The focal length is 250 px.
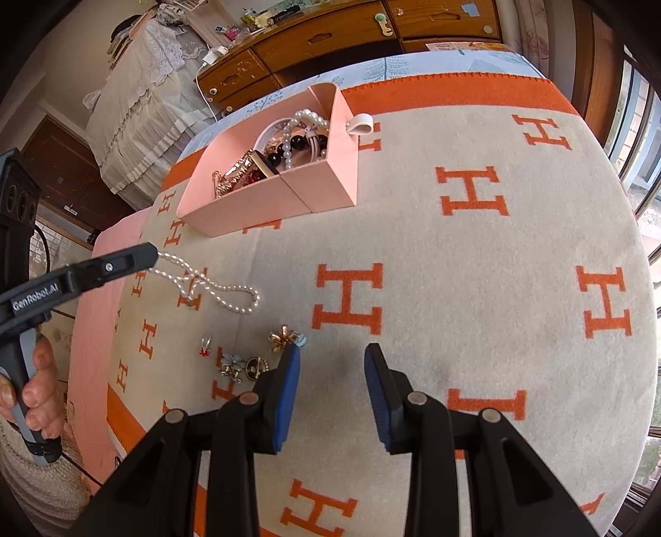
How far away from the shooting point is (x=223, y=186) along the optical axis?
0.803 feet

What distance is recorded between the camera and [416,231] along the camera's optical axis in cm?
15.3

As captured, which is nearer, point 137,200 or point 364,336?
point 364,336

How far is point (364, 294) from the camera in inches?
6.07

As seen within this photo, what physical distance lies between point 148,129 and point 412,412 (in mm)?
1557

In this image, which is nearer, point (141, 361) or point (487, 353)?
point (487, 353)

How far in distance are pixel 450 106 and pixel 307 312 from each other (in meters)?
0.225

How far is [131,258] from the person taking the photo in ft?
0.408

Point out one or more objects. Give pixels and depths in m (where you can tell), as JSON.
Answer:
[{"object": "pearl necklace", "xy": [215, 285]}, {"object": "blanket", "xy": [455, 289], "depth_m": 0.131}]

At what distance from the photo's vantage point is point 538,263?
0.112 metres

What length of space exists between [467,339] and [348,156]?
0.485ft

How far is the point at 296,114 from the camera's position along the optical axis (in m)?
0.171

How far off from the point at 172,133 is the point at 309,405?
139.2 cm

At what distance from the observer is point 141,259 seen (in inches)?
5.17

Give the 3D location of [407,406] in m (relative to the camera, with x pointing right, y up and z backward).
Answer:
(0.024, -0.038, -0.070)

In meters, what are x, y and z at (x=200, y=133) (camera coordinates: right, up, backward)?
(-0.292, 0.338, -0.434)

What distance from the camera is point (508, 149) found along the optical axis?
0.139 m

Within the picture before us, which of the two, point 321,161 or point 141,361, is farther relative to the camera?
point 141,361
